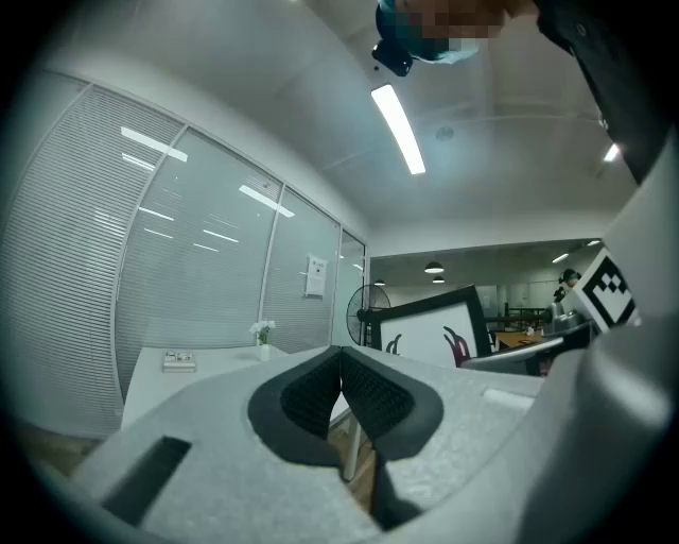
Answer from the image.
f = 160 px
What's the distance to point (x=227, y=281) from the camera position?
[a] 1.10 m
[b] 2.35 m
[c] 0.51 m
[d] 0.24 m
Answer:
a
Point (x=278, y=167) — depth?
[a] 0.99 m
[b] 1.49 m
[c] 0.65 m
Answer:
b
Which one is deeper in the image, point (x=403, y=217) or point (x=243, y=235)?
[a] point (x=403, y=217)
[b] point (x=243, y=235)
Answer:
a
What distance is point (x=465, y=226) from the camera at?
[a] 2.41 m
[b] 4.16 m
Answer:
a
Looking at this photo, what's the depth of point (x=458, y=187)?
[a] 4.60 m
[b] 2.09 m
Answer:
b
is point (x=273, y=131) further away than 0.8 m from cam
[a] Yes
[b] No
Answer:
a
